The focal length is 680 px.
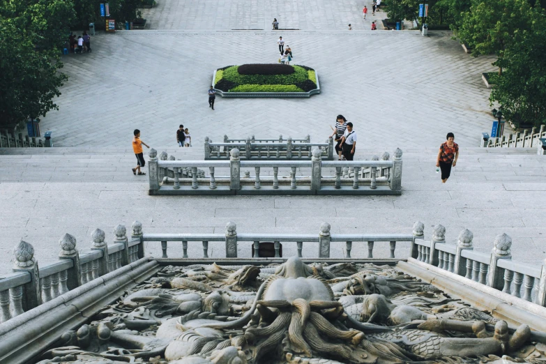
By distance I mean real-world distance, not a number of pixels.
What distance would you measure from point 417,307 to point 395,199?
800cm

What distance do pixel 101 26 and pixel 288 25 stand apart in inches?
515

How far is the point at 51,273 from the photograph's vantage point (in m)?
10.3

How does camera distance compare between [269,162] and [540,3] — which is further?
[540,3]

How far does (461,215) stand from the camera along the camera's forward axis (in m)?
17.1

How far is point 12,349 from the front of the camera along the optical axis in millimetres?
8320

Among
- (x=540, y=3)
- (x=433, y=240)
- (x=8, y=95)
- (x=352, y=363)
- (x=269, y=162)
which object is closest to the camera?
(x=352, y=363)

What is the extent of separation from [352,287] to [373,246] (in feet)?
14.0

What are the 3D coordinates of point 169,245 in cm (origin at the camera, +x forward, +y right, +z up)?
(1550, -238, -146)

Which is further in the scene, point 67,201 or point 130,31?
point 130,31

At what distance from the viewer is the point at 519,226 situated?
16.2 metres

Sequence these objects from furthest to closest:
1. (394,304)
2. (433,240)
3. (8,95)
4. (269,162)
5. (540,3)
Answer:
(540,3), (8,95), (269,162), (433,240), (394,304)

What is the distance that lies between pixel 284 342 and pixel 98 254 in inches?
178

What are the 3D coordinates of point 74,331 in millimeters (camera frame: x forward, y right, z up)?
(9258, -2711, -2048)

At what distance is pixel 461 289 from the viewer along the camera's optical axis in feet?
37.0

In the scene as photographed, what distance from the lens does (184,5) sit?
2060 inches

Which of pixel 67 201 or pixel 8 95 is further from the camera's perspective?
pixel 8 95

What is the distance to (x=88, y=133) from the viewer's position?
31844 mm

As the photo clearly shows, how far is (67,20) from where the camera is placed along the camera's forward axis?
3725 centimetres

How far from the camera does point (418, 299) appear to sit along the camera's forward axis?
10961 millimetres

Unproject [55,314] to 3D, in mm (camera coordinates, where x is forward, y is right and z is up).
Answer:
(9328, -3001, -1833)

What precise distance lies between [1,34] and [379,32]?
85.3 ft

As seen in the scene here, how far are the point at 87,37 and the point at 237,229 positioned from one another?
29397 mm
